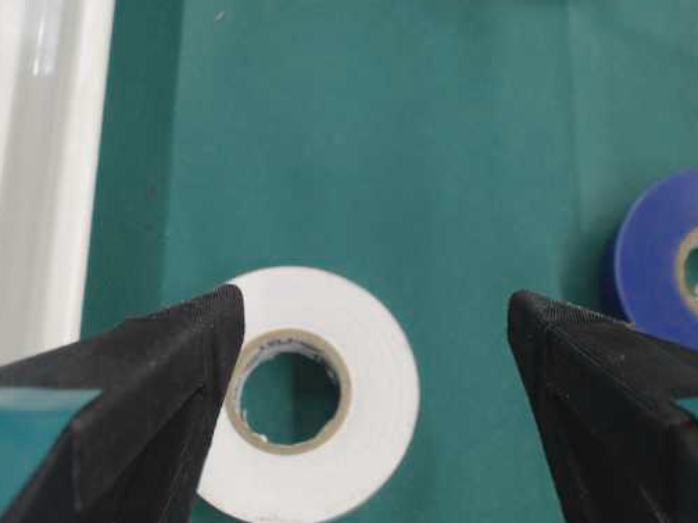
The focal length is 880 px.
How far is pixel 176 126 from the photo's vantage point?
0.30 m

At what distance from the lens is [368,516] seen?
0.853 ft

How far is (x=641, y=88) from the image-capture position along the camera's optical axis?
1.035 ft

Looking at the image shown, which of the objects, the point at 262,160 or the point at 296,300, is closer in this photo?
the point at 296,300

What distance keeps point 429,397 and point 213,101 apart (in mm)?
126

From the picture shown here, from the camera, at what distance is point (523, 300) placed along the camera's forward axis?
6.39 inches

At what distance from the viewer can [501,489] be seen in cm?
26.4

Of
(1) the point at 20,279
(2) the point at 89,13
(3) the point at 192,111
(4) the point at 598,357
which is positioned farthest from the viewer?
(3) the point at 192,111

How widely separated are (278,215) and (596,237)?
10.6 centimetres

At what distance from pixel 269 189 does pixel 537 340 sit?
162 millimetres

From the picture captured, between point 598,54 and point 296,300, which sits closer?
point 296,300

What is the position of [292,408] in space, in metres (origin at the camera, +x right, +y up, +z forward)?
(-0.017, -0.045, 0.270)

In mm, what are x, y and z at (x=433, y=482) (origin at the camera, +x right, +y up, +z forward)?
(25, -66, 264)

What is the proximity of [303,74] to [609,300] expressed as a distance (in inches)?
5.14

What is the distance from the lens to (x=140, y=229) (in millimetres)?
289

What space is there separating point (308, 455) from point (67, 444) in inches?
6.14

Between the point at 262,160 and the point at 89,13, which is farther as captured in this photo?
the point at 262,160

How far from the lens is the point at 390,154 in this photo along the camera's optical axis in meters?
0.30

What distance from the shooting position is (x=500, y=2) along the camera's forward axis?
326mm

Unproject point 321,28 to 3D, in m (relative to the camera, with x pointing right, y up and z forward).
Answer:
(-0.010, 0.084, 0.319)

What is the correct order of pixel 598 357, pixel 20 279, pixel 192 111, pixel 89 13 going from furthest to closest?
1. pixel 192 111
2. pixel 20 279
3. pixel 89 13
4. pixel 598 357

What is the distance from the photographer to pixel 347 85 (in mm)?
311
